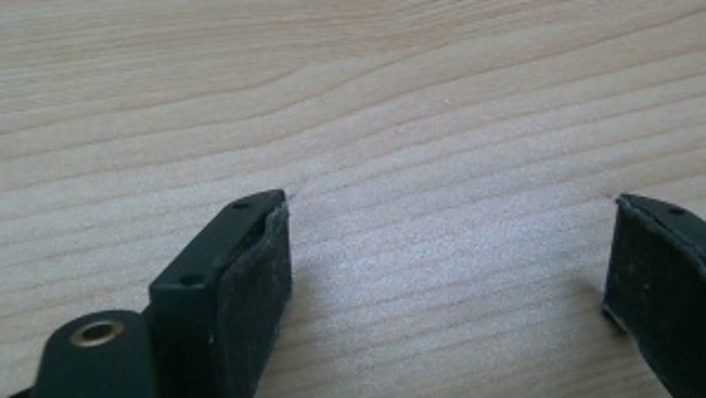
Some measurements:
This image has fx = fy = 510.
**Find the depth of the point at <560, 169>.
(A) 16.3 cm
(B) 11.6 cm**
B

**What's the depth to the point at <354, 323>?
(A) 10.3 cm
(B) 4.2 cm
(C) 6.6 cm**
A

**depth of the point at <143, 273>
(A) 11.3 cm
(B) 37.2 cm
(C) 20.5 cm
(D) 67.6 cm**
A

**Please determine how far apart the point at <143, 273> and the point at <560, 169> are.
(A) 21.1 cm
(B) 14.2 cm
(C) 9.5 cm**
C

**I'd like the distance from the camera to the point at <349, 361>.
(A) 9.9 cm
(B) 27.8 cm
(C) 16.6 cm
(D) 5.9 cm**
A

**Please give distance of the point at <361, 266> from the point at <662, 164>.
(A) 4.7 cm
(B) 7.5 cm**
B

